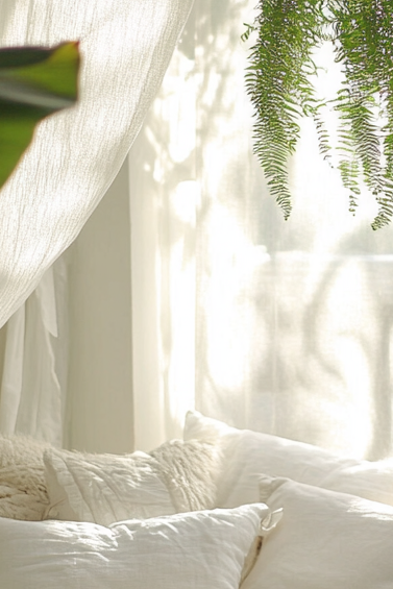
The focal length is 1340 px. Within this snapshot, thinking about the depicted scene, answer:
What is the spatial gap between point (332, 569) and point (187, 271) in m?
1.10

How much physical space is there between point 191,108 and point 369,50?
856 millimetres

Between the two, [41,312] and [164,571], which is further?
[41,312]

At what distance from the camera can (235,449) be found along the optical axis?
124 inches

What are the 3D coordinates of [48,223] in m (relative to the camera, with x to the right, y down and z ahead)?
(-0.29, -0.14, 2.64)

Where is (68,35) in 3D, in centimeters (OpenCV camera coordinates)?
(-25, -50, 262)

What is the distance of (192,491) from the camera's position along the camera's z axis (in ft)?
9.94

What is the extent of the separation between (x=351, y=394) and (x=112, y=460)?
615 millimetres

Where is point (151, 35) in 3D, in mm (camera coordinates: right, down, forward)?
(-86, -502, 2611)

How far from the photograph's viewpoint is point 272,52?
2.77m

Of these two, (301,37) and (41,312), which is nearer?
(301,37)

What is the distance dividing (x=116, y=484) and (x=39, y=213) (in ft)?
2.24

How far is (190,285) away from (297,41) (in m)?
0.95

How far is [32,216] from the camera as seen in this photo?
2.63 meters

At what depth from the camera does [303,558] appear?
2.74 metres

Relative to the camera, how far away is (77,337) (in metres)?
3.72

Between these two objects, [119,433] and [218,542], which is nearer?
[218,542]

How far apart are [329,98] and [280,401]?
2.53 feet

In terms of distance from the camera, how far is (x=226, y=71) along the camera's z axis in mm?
3421

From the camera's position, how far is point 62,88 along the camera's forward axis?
1.11 m

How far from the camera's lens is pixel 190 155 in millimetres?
3489
